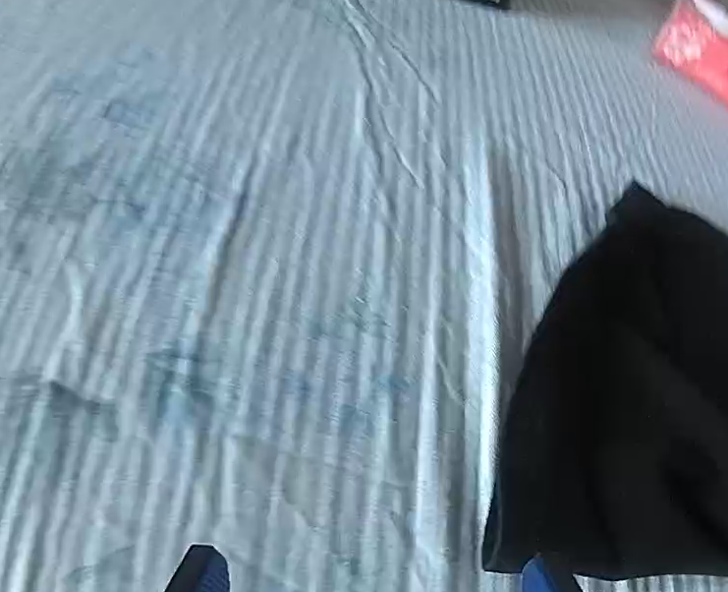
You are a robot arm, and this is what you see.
The pale blue crinkled bedsheet seen at x=173, y=330 and point x=18, y=229 sit about 98 mm from each other.
The pale blue crinkled bedsheet seen at x=173, y=330 is at a depth of 231 mm.
In this image, the depth of point x=53, y=468 is roughly 192 mm.
